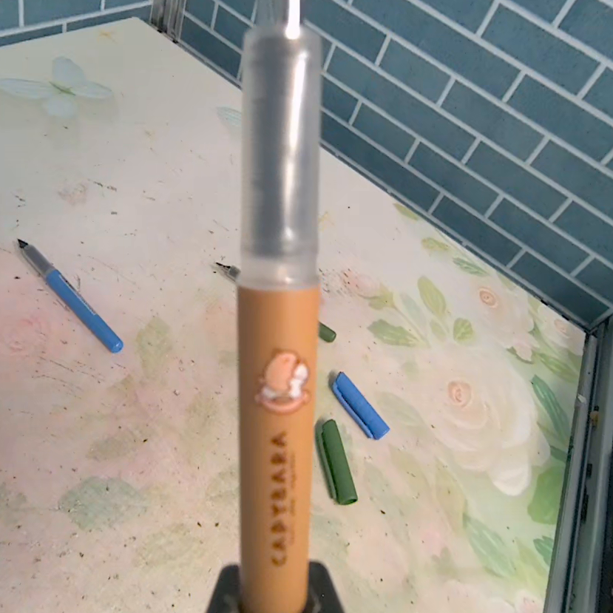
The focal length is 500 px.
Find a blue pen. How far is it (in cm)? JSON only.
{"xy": [75, 297], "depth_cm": 37.8}
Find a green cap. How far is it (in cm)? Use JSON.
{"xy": [336, 461], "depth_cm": 36.2}
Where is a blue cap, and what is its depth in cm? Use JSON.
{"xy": [358, 404], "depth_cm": 39.9}
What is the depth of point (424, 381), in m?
0.45
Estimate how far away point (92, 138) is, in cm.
50.9
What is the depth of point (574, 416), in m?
0.49
